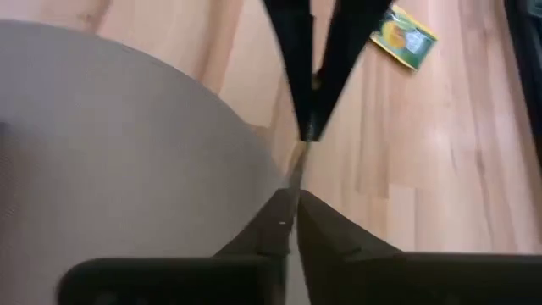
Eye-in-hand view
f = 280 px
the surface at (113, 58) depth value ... 0.186 metres.
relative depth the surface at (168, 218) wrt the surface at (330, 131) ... -0.048 metres.
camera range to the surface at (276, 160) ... 0.191 metres.
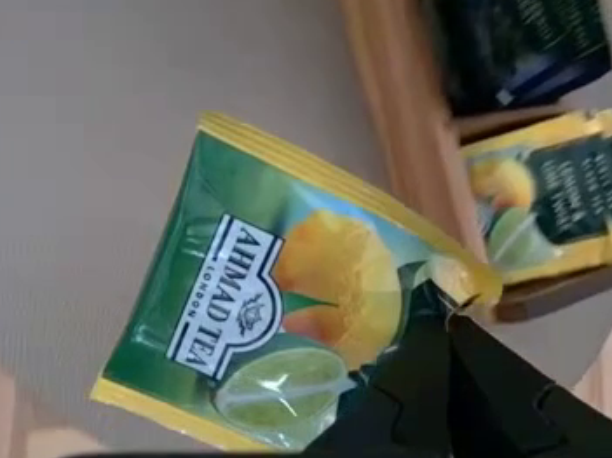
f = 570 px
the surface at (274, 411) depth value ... 0.114 metres.
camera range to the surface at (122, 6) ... 0.240 metres.
